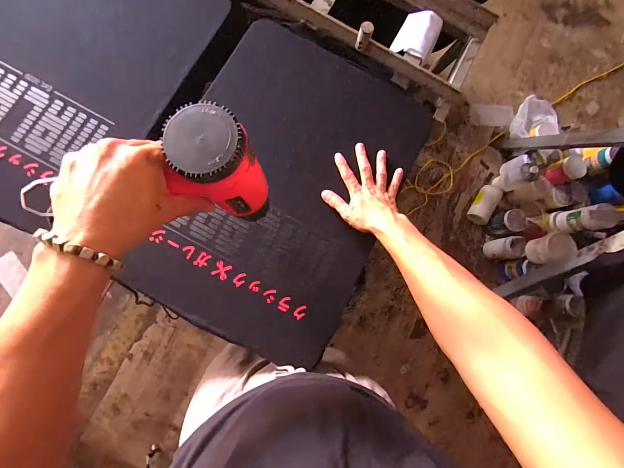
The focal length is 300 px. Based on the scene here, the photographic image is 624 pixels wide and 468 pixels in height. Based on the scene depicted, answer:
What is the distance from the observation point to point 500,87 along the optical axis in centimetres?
142.2

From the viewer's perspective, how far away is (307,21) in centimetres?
58.8

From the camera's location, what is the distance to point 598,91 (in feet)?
4.694

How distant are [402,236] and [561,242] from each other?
1.036 meters

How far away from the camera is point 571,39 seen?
1425 millimetres

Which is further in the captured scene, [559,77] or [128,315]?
[559,77]

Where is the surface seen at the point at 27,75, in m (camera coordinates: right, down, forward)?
(-0.504, -0.281, 0.532)

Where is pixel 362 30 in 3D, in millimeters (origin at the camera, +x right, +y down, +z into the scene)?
(94, -377, 558)

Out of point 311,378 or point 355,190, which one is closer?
point 311,378

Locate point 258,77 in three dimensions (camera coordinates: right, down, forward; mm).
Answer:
(-104, -302, 581)

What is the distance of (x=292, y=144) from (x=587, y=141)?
92.9 centimetres

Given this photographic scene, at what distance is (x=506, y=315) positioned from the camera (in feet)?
0.981

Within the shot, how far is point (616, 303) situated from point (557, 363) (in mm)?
667

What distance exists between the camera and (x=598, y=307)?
0.771 meters

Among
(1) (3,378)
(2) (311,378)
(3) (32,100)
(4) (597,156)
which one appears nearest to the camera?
(1) (3,378)

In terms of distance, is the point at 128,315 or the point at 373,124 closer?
the point at 373,124

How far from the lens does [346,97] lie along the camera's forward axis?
1.889 feet

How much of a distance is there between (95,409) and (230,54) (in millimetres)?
1426

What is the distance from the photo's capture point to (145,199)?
0.264 m

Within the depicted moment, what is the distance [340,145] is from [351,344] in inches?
42.24

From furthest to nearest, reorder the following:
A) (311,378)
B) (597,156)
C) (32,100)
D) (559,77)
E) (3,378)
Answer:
(559,77)
(597,156)
(32,100)
(311,378)
(3,378)

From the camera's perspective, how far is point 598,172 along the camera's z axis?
1145 millimetres

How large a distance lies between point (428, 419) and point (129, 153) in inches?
58.14
